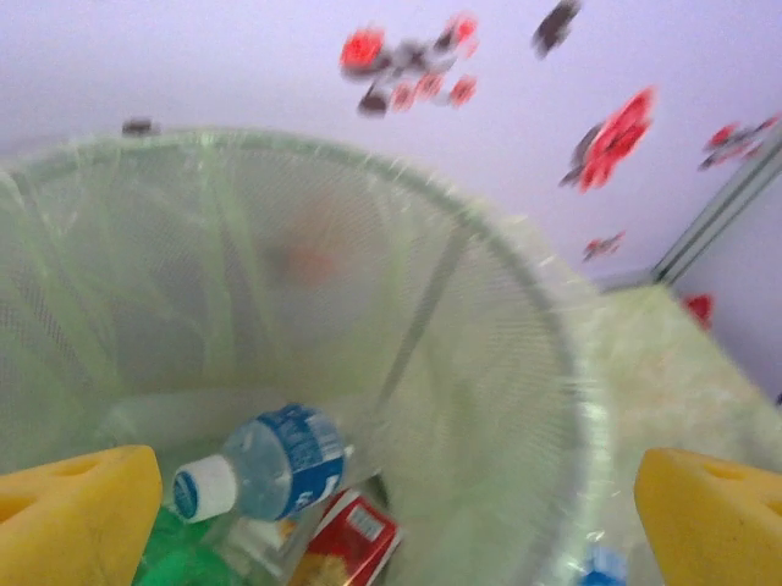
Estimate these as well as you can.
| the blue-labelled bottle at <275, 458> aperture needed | 2.4 inches |
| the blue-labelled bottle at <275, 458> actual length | 3.9 inches |
